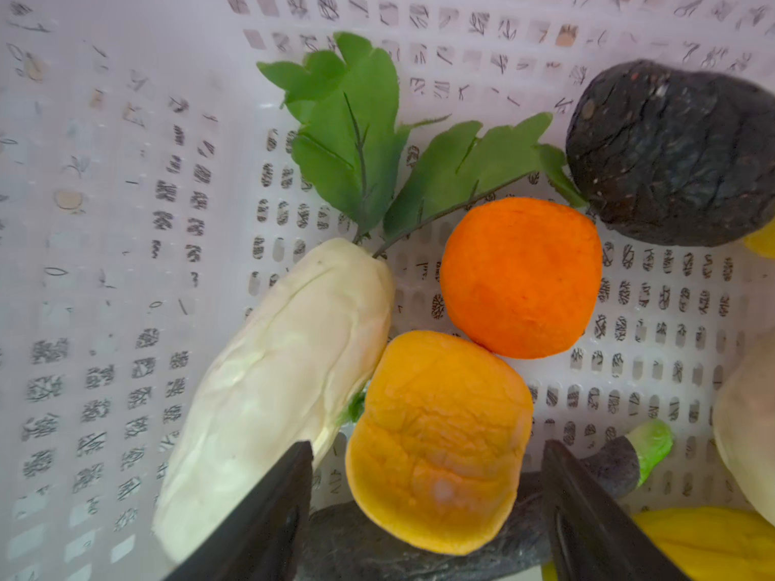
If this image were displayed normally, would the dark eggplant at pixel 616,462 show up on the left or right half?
Right.
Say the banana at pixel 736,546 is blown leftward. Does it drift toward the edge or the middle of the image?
The middle.
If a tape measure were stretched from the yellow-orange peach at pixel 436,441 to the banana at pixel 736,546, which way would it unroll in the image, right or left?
Right.
